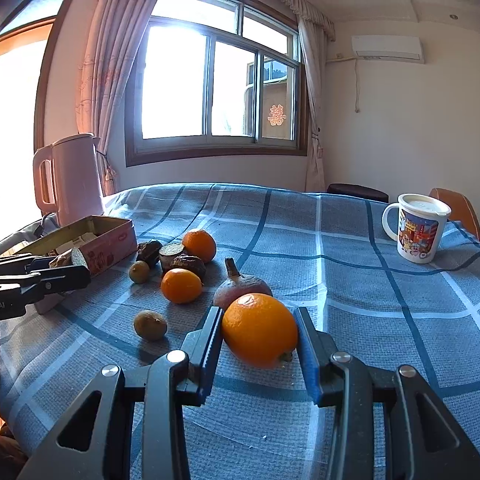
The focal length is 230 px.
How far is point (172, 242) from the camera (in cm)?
35.9
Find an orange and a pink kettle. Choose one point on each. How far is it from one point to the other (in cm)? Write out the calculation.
Orange: at (259, 329), depth ≈ 9.6 cm
Pink kettle: at (68, 184), depth ≈ 37.5 cm
Gap across the image ≈ 48.4 cm
Depth gap = 37.5 - 9.6 = 27.9 cm
Distance = √(gap across the image² + depth gap²) = √(48.4² + 27.9²) = 55.9 cm
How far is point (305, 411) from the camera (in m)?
0.12
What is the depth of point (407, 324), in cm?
19.1
